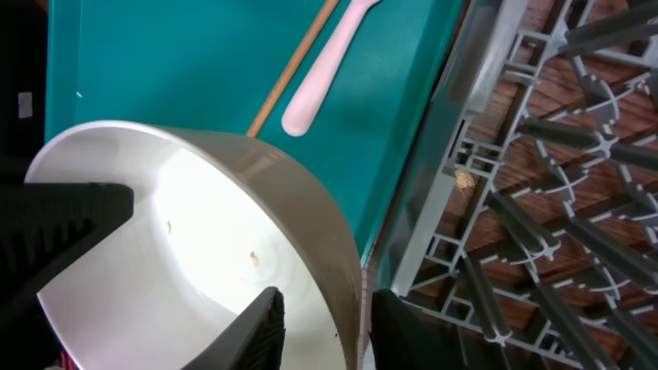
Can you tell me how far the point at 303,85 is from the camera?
9.54 inches

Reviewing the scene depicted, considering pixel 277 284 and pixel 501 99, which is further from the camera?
pixel 501 99

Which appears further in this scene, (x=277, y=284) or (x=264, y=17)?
(x=264, y=17)

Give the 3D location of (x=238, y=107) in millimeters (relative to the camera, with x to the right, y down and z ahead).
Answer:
(-70, -60, 264)

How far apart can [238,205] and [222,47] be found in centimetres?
17.6

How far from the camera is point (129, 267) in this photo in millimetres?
139

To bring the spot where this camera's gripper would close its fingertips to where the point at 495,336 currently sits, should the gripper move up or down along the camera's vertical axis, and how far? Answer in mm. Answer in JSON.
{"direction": "down", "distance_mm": 44}

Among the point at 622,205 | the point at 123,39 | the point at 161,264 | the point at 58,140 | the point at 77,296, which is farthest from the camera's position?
the point at 123,39

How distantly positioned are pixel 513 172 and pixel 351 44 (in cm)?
14.6

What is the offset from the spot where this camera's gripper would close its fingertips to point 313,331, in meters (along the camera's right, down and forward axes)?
(-0.005, 0.023, 0.035)

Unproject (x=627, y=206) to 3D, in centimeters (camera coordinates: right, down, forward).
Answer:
(19.3, 1.5, 21.1)

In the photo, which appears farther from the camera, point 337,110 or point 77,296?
point 337,110

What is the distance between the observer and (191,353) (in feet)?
0.468

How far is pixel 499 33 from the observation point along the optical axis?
132 millimetres

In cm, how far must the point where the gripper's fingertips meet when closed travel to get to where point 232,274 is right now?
6.1

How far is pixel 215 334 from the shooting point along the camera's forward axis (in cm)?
14.7

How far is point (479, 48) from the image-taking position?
0.148 m

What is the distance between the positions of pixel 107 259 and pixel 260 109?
0.156 m

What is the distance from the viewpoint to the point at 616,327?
0.736 ft

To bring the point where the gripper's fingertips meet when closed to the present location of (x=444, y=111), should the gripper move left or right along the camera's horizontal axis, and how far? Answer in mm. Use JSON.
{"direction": "right", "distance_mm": 64}

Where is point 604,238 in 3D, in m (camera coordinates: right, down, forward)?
(0.160, 0.032, 0.190)

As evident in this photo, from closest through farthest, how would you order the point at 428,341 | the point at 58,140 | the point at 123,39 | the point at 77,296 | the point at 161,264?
the point at 428,341 → the point at 58,140 → the point at 77,296 → the point at 161,264 → the point at 123,39

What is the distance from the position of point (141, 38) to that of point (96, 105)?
76 mm

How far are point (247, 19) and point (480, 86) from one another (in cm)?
18.3

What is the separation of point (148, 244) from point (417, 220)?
12.1 centimetres

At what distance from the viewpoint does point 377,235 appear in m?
0.259

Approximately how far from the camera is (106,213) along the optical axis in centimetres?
11.9
